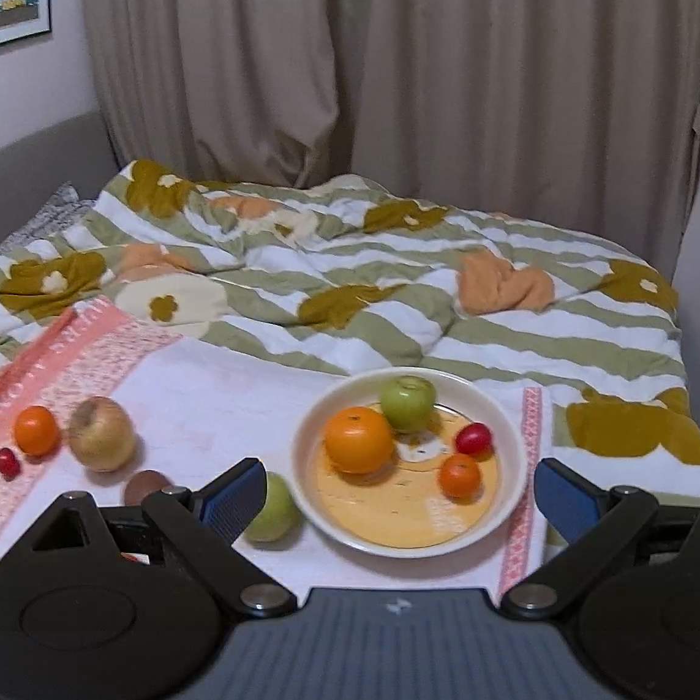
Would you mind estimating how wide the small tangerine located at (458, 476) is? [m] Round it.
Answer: 0.04 metres.
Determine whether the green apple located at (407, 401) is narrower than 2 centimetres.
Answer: No.
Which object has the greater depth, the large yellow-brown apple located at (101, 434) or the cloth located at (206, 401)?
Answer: The cloth.
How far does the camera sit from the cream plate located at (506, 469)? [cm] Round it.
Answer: 38 centimetres.
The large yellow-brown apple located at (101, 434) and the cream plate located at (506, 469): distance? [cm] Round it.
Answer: 36 centimetres.
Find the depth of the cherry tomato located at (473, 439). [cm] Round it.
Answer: 39 centimetres.
